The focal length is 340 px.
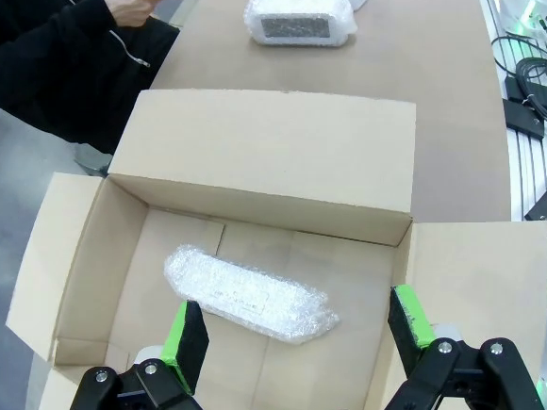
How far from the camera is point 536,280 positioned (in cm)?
21.4

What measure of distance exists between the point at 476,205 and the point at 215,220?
341 millimetres

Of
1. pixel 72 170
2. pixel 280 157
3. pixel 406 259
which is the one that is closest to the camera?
pixel 406 259

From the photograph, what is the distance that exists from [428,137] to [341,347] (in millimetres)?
296

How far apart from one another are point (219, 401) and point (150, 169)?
285 millimetres

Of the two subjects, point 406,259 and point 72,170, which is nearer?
point 406,259

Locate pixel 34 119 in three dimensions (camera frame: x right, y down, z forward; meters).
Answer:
(-0.484, -0.174, 0.557)

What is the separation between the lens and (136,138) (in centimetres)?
38.8

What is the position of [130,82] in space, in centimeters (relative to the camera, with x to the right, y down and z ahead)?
(-30.9, -26.6, 66.3)

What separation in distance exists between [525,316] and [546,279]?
0.113 feet

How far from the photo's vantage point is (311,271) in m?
0.392

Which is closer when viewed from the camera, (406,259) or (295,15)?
(406,259)

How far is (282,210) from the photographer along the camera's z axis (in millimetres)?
360

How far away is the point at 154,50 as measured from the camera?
27.51 inches

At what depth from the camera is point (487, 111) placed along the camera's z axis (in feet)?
1.384

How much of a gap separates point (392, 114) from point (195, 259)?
25.1cm

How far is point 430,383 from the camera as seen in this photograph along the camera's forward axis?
76 mm

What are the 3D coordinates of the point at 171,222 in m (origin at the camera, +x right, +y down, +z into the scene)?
(-0.141, 0.025, 0.457)

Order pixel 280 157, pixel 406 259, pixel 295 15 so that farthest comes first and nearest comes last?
pixel 295 15
pixel 280 157
pixel 406 259

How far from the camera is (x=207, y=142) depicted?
0.360 meters

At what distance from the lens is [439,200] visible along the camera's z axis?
1.299ft

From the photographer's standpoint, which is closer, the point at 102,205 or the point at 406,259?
the point at 406,259

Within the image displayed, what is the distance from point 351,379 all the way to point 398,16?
579mm
